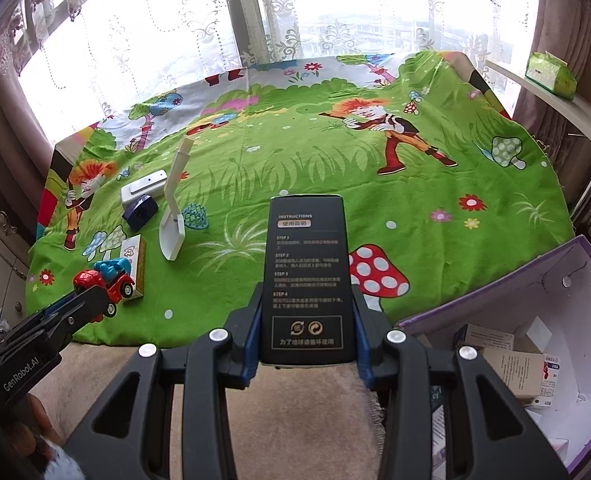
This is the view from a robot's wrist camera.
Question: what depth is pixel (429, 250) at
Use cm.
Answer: 19.7

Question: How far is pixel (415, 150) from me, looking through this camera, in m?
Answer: 0.291

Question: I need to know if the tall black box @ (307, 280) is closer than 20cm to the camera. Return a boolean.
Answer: true

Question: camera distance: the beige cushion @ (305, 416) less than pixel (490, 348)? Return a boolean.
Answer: true

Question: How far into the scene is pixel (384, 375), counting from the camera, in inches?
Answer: 2.6

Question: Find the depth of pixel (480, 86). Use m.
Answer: 0.254

